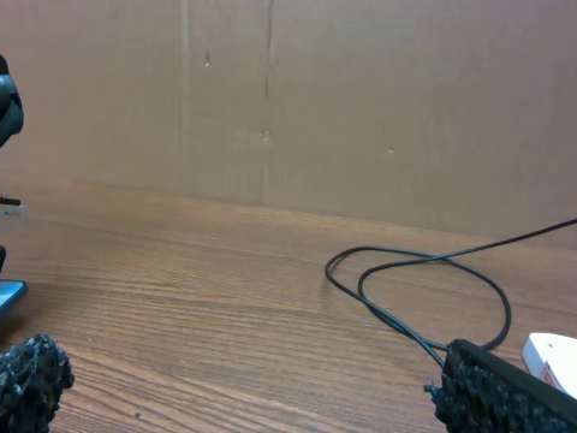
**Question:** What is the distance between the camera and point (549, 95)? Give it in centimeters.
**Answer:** 51.7cm

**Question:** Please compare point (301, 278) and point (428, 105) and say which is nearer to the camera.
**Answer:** Point (301, 278)

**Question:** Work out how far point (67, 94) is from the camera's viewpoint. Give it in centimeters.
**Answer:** 65.8cm

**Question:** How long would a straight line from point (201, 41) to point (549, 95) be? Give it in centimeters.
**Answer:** 47.9cm

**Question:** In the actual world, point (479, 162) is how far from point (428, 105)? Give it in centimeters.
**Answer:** 10.8cm

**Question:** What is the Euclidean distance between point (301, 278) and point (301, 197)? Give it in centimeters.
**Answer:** 20.5cm

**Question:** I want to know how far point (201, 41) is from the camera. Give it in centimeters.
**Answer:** 58.0cm

